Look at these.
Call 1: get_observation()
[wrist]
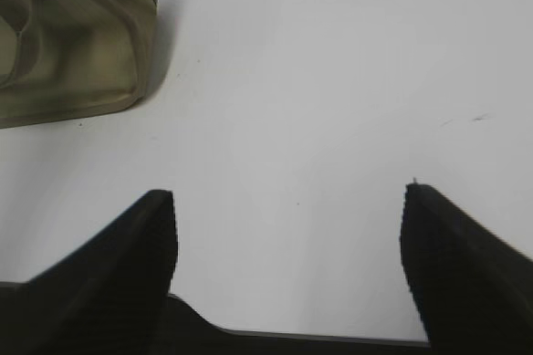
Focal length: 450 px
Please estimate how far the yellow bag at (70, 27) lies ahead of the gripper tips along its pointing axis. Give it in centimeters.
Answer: Approximately 30.0 cm
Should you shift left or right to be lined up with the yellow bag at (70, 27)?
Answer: Left
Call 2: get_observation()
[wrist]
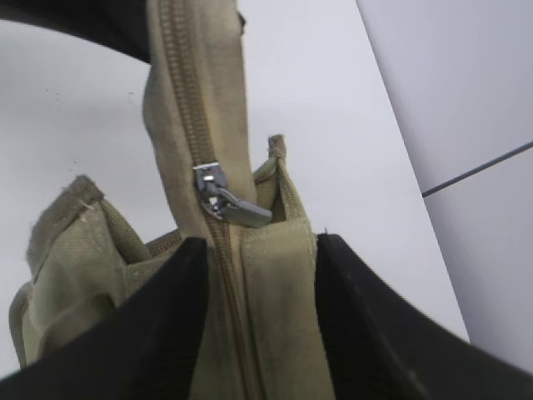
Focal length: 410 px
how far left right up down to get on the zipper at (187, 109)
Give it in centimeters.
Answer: Left: 2.2 cm, up: 4.4 cm
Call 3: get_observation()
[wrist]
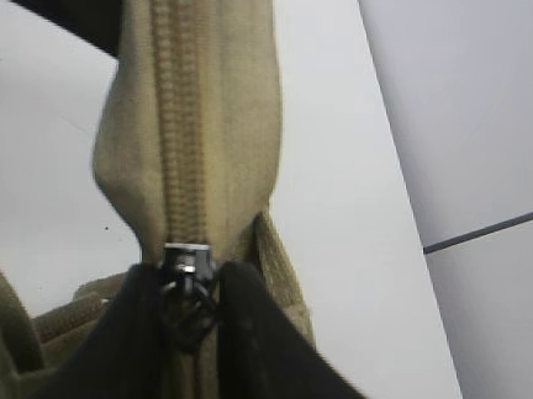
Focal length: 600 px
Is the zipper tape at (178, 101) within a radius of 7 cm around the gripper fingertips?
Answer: Yes
